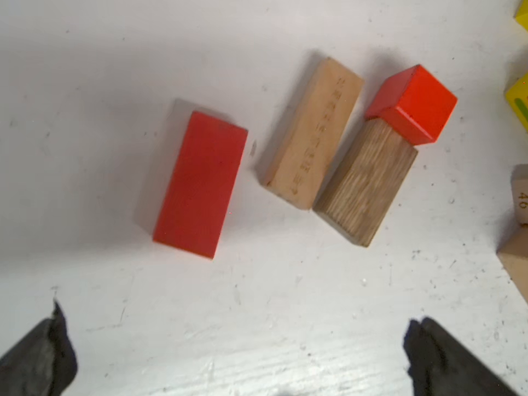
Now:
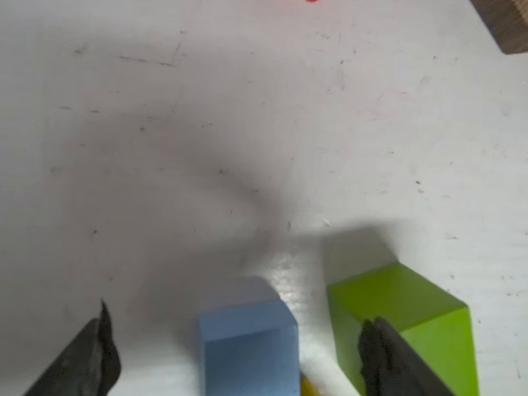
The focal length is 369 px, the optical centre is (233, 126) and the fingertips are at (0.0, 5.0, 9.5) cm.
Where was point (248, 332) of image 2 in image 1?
out of view
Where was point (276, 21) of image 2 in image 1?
[185, 273]
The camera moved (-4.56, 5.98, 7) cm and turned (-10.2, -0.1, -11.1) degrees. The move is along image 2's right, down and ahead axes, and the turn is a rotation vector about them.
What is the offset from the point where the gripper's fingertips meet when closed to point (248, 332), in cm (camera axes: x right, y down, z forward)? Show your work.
In image 1: out of view, so can't triangulate
Depth by eye ≈ 10.6 cm
Right of the camera ≈ 0.4 cm
Down from the camera ≈ 5.5 cm
Offset = (right, down, depth) - fingertips = (0.4, 5.5, 10.6) - (0.0, 5.0, 9.5) = (0.4, 0.5, 1.1) cm
Between the fingers? maybe
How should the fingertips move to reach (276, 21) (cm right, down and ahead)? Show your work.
In image 1: (185, 273)
Lens distortion: small, but non-square pixels can throw off triangulation
Depth by eye ≈ 11.7 cm
Right of the camera ≈ 1.4 cm
Down from the camera ≈ -3.1 cm
Offset = (right, down, depth) - fingertips = (1.4, -3.1, 11.7) - (0.0, 5.0, 9.5) = (1.4, -8.1, 2.2) cm
Between the fingers? no
